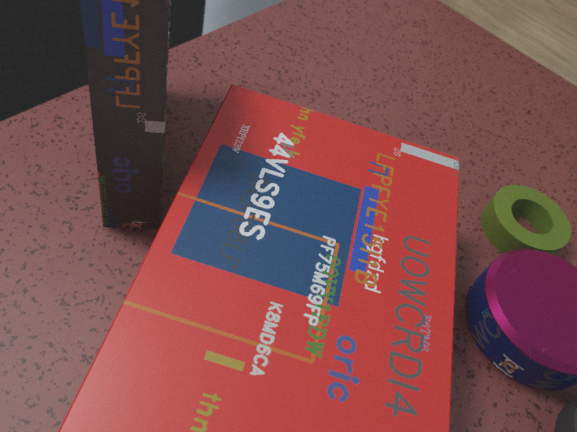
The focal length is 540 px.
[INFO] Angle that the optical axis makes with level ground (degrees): 51
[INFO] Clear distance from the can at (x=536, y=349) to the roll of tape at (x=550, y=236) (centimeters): 1.2
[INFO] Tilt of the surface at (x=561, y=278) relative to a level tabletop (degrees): 0
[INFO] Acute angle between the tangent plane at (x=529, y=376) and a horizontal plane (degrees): 90
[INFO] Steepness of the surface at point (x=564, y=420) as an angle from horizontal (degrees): 90
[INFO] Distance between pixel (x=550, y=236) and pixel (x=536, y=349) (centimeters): 11.1
